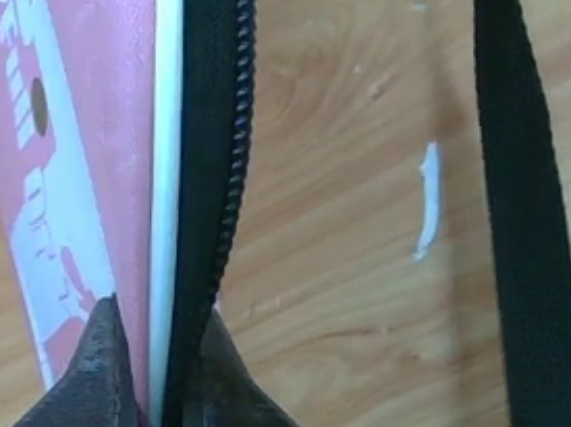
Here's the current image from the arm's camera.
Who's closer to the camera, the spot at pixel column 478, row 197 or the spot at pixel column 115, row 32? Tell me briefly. I'd say the spot at pixel column 115, row 32.
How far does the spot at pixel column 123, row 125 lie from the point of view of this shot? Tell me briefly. About 4.1 inches from the camera.
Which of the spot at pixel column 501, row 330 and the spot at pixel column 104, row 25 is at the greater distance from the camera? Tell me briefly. The spot at pixel column 501, row 330 is deeper.
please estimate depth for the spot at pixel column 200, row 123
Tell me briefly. It's roughly 3.8 inches from the lens.
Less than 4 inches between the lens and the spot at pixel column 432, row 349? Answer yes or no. No.
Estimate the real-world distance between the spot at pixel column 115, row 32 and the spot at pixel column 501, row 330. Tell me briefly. I'd say 7.0 inches.
